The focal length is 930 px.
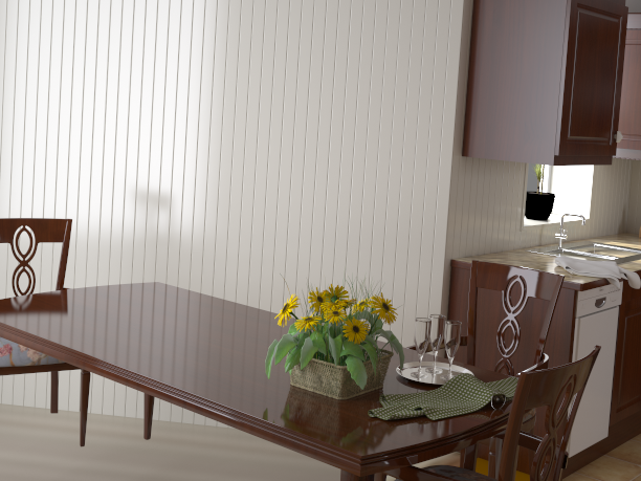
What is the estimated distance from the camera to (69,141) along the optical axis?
4135mm

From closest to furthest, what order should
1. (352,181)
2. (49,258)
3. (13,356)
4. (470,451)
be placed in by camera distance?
(470,451) → (13,356) → (352,181) → (49,258)

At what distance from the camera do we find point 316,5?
387cm

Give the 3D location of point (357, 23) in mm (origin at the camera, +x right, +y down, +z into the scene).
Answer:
(156, -915, 3851)

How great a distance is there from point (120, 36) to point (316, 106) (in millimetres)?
914

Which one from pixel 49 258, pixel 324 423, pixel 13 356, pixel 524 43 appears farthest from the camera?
pixel 49 258

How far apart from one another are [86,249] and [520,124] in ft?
6.47

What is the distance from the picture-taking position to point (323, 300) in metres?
2.29

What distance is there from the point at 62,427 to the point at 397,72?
207cm

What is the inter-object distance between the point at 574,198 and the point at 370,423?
326cm

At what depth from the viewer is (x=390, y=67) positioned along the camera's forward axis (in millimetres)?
3853

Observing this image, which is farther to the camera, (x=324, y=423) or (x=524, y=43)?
(x=524, y=43)

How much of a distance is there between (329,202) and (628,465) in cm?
169

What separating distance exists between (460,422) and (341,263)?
77.3 inches

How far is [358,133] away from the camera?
12.8 ft

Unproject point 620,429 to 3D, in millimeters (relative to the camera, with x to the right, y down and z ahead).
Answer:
(1345, 844, 4147)

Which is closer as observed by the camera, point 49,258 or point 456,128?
point 456,128

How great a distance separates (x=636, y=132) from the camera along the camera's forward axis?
4.76 m

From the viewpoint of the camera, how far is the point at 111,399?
14.0 ft

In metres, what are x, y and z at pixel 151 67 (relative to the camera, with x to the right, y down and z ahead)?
(-0.73, -0.75, 4.03)

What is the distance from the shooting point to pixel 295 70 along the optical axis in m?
3.92

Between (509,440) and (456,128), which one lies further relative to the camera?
(456,128)

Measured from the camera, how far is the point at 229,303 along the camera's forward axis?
10.3 feet
